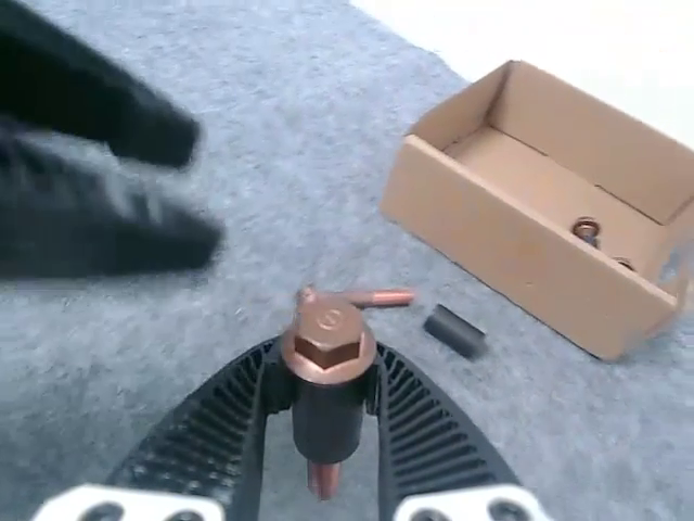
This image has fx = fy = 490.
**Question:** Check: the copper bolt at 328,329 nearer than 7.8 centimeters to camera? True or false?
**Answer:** False.

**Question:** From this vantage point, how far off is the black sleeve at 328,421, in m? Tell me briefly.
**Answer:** In camera coordinates, the black sleeve at 328,421 has a depth of 0.124 meters.

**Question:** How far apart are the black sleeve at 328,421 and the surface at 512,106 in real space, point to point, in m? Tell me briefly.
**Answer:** Straight-line distance, the black sleeve at 328,421 to the surface at 512,106: 0.392 meters.

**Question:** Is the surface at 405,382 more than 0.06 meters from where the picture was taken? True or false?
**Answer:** True.

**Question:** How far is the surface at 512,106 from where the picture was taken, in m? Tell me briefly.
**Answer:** The surface at 512,106 lies at roughly 0.440 meters from the camera.

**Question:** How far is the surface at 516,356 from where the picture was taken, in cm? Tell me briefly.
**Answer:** The surface at 516,356 is at a depth of 30.4 centimeters.

